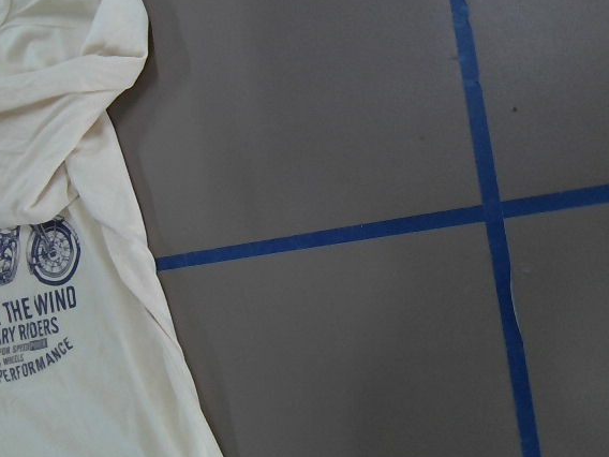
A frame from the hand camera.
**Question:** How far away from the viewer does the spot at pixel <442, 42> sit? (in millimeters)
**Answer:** Somewhere near 303 millimeters.

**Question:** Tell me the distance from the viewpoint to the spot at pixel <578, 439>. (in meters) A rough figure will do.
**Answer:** I'd estimate 0.27 meters.

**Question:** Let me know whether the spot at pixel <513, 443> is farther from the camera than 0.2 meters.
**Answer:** Yes.

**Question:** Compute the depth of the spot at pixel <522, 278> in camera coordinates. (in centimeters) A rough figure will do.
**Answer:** I'd estimate 28 centimeters.

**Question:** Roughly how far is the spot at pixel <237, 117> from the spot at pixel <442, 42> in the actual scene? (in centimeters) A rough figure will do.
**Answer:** I get 14 centimeters.

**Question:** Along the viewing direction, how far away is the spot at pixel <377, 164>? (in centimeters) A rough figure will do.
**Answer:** Its depth is about 31 centimeters.

